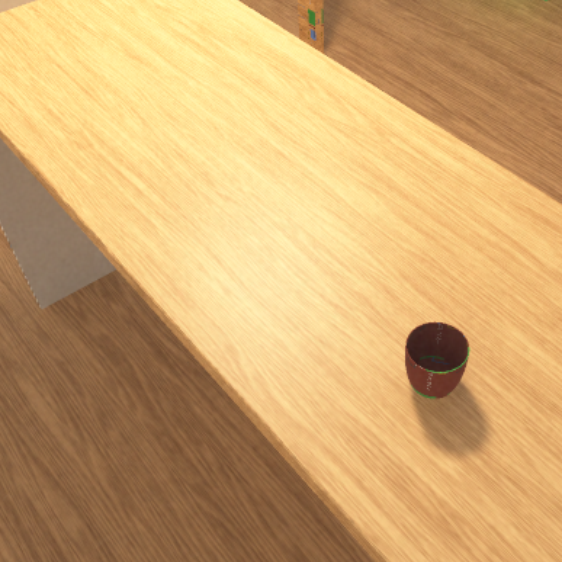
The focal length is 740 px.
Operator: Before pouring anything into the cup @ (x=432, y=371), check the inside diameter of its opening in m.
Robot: 0.064 m
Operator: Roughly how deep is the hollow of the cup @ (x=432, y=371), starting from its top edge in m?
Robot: 0.054 m
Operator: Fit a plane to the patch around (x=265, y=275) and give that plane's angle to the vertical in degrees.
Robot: 90 deg
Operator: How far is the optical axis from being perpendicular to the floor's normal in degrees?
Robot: 48 deg
